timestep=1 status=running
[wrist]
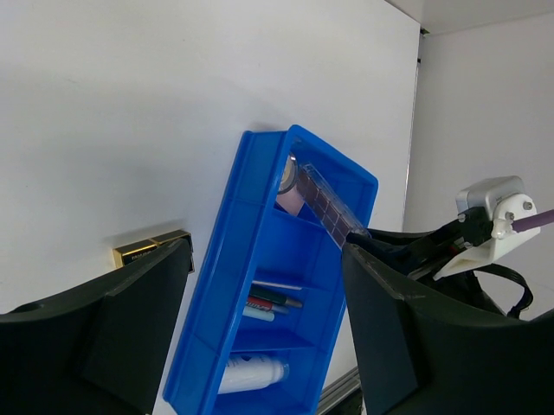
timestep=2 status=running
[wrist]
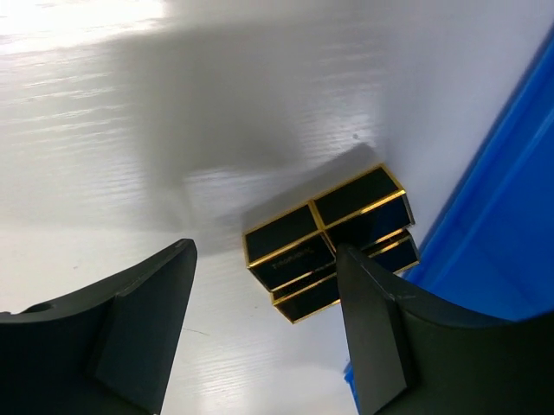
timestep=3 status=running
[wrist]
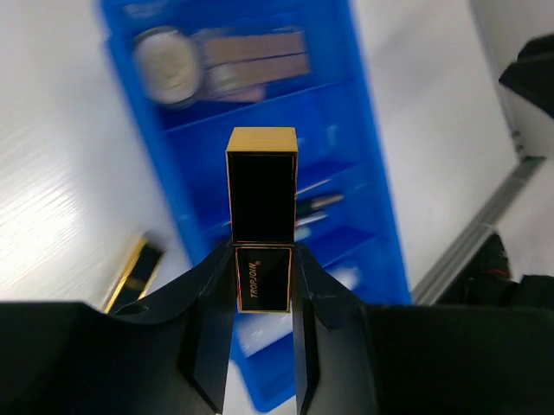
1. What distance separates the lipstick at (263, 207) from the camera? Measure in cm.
12.3 cm
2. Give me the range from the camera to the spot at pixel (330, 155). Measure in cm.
37.6 cm
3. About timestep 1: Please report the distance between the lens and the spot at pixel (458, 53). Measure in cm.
70.0 cm
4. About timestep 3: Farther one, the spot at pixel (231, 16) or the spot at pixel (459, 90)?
the spot at pixel (459, 90)
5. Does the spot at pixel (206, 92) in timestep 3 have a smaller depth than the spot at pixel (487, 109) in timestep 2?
no
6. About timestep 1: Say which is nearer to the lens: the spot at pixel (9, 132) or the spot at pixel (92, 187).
the spot at pixel (9, 132)
